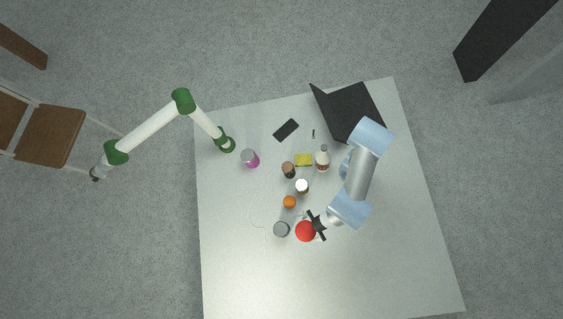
A straight line from the jar near 288,169 to the can near 281,229 would be 0.28 m long.
In this image, the depth of the can near 281,229 is roughly 1.25 m.
Straight-line distance, the sponge near 303,160 to the phone near 285,130: 0.21 m.
The scene depth at the sponge near 303,160 is 1.41 m.
In the depth comparison of the jar near 288,169 and the spot at 430,9, the closer one is the jar near 288,169.
The camera is separated from the spot at 290,119 by 1.51 m.
The actual distance between the spot at 430,9 and the spot at 561,209 is close to 1.81 m.
Of the two, the phone near 285,130 and the spot at 186,148, the farther is the spot at 186,148.
